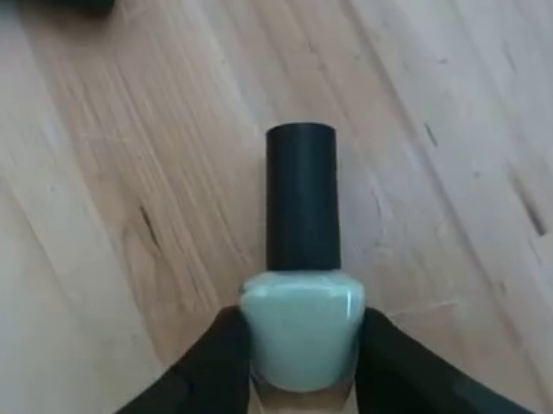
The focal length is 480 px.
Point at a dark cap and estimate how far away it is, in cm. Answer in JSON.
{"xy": [304, 249], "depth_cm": 9.4}
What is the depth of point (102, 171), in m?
0.104
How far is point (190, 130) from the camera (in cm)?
10.4
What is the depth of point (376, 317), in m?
0.097
